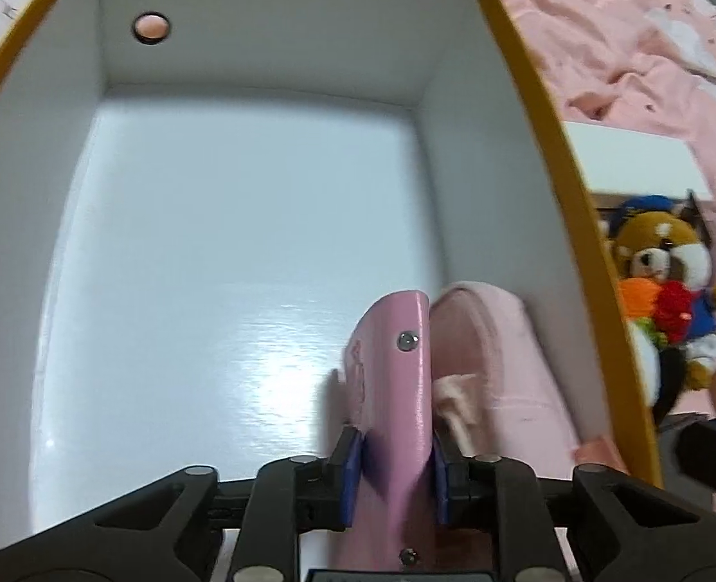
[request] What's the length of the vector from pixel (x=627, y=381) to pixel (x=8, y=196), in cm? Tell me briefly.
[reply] Estimated: 24.0cm.
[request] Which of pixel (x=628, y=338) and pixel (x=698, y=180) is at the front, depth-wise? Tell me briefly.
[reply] Pixel (x=628, y=338), I think.
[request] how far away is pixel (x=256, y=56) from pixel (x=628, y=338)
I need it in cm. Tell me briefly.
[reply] That's roughly 25.8cm.
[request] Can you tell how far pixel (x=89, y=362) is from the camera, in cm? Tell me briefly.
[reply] 20.0cm from the camera.
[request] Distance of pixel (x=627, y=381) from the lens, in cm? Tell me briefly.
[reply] Somewhere near 14.2cm.
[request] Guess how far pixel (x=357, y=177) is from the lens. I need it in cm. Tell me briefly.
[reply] 28.7cm, roughly.
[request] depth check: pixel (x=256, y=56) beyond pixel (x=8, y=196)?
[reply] Yes.
